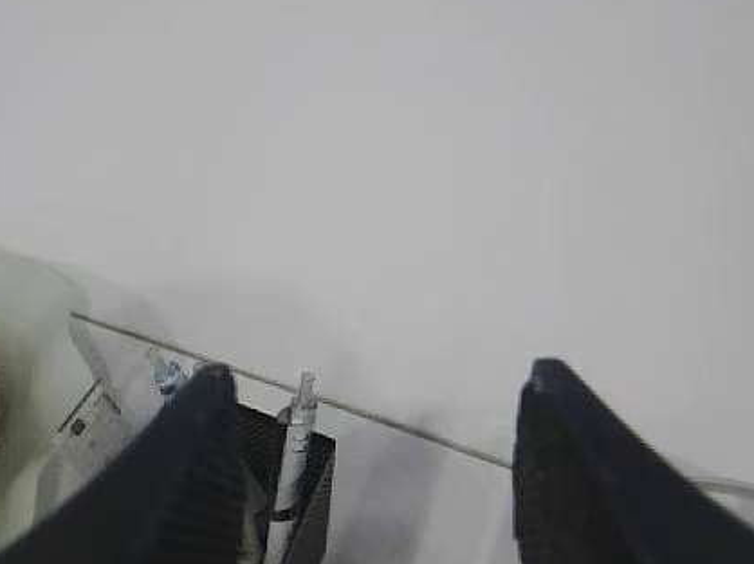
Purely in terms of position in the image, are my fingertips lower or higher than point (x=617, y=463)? The fingertips are higher in the image.
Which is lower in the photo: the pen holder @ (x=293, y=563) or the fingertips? In the photo, the pen holder @ (x=293, y=563) appears lower than the fingertips.
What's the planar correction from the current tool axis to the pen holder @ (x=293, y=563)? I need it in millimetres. Move 29 millimetres to the left and 191 millimetres down.
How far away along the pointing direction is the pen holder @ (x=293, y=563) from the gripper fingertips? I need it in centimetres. 15.1 centimetres in the pointing direction.
